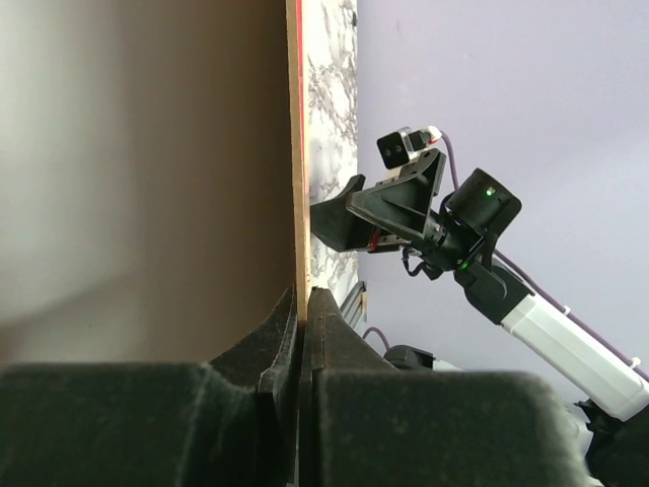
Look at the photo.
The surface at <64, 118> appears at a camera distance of 0.159 metres.
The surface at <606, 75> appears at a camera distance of 0.638 metres.
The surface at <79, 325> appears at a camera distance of 0.170 metres.
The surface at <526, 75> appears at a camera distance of 0.669 metres.
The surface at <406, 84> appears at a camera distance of 0.719 metres.
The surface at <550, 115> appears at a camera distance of 0.673 metres.
